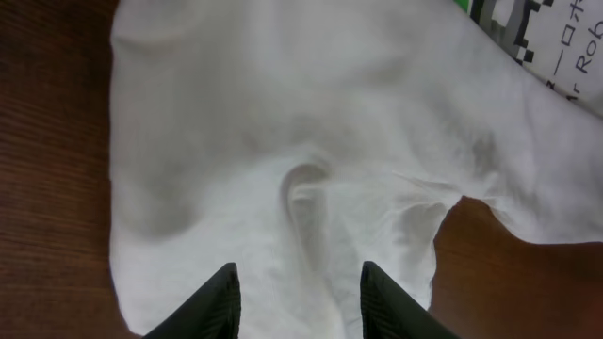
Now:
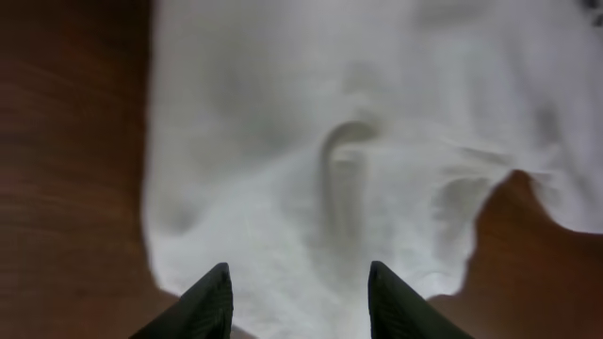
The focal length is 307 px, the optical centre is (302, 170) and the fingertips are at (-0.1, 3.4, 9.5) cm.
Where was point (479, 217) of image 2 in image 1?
[438, 239]
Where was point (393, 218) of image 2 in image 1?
[356, 245]
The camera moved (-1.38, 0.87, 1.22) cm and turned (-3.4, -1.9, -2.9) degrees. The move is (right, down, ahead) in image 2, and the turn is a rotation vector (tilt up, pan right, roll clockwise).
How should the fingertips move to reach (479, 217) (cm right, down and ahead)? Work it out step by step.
In image 1: (438, 239)
Lens distortion: small
With the camera's turn undone = (438, 239) rotated by (3.4, 1.9, 2.9) degrees = (445, 228)
Shift in x = 445 - 479 = -34 px
Pixels from centre = 445 - 302 = 143 px
Depth = (focal length * move right - pixels from centre * move ahead) / shift = (307 * (-1.38) - 143 * 1.22) / (-34) = (-423.66 - 174.46) / (-34) = -598.12 / (-34) = 17.6 cm
Right of the camera = (x - centre x) * depth / focal length = (479 - 302) * 17.6 / 307 = 10.1 cm
Down from the camera = (y - centre y) * depth / focal length = (217 - 170) * 17.6 / 307 = 2.7 cm
From the fingertips = (right, down, depth) - fingertips = (10.1, 2.7, 17.6) - (-0.1, 3.4, 9.5) = (10.2, -0.7, 8.1) cm
Would closing now pinch that exact spot? no
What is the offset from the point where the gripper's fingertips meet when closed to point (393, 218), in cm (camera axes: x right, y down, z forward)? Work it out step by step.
In image 1: (356, 245)
Lens distortion: small
With the camera's turn undone = (356, 245) rotated by (3.4, 1.9, 2.9) degrees = (362, 229)
Shift in x = 362 - 393 = -31 px
Pixels from centre = 362 - 302 = 60 px
Depth = (focal length * move right - pixels from centre * move ahead) / shift = (307 * (-1.38) - 60 * 1.22) / (-31) = (-423.66 - 73.2) / (-31) = -496.86 / (-31) = 16.0 cm
Right of the camera = (x - centre x) * depth / focal length = (393 - 302) * 16.0 / 307 = 4.7 cm
Down from the camera = (y - centre y) * depth / focal length = (218 - 170) * 16.0 / 307 = 2.5 cm
From the fingertips = (right, down, depth) - fingertips = (4.7, 2.5, 16.0) - (-0.1, 3.4, 9.5) = (4.8, -0.9, 6.5) cm
Would closing now pinch that exact spot? no
